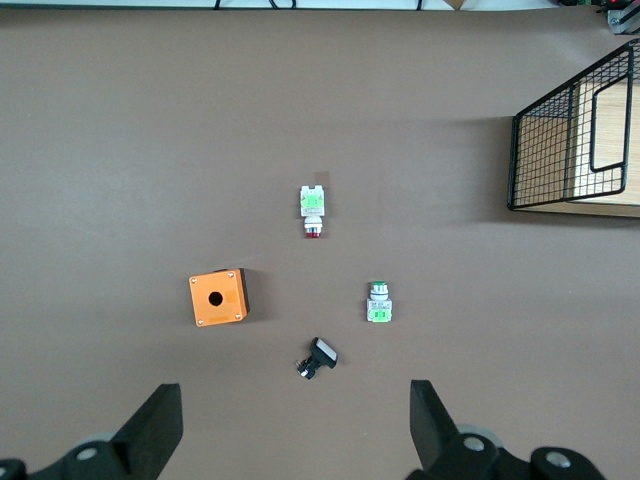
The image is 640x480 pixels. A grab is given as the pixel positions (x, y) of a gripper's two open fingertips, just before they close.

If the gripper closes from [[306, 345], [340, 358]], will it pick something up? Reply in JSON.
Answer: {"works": true}

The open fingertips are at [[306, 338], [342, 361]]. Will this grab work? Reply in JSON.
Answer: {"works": true}

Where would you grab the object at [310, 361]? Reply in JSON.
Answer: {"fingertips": [[302, 348], [338, 369]]}

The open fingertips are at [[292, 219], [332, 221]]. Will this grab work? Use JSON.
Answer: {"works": true}

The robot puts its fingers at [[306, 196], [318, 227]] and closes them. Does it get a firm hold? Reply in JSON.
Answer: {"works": false, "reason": "too_narrow"}

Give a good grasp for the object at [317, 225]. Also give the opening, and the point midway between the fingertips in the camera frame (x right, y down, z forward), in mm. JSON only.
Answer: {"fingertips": [[296, 212], [329, 211]], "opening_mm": 54, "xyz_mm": [-17, -53, 637]}

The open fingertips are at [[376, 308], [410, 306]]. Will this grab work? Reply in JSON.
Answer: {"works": false, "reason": "finger_hits_object"}

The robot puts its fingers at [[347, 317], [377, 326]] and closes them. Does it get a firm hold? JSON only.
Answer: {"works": false, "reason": "slips"}

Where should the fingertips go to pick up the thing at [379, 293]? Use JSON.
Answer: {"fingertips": [[360, 300], [394, 300]]}

